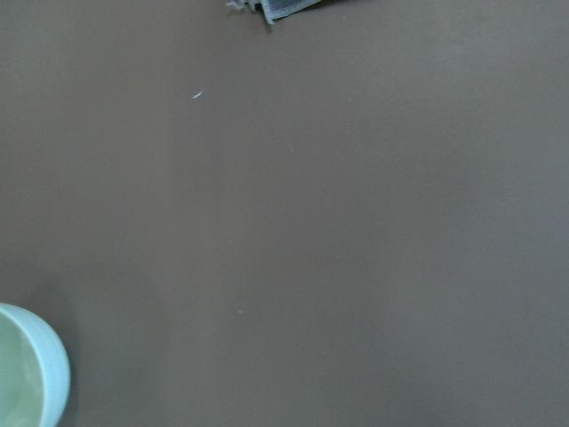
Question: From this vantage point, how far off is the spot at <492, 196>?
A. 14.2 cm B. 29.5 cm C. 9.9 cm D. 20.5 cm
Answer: B

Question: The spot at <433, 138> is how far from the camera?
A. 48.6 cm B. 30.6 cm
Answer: B

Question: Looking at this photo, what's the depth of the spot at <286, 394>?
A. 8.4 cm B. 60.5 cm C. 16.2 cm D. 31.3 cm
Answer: D

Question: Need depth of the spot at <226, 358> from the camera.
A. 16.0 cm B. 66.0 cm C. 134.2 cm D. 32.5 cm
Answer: D

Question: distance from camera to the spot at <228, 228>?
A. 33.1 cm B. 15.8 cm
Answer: A

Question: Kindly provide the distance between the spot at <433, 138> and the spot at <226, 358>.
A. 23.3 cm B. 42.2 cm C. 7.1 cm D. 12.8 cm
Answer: A

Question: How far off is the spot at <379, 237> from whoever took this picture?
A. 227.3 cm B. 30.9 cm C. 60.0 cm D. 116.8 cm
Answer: B

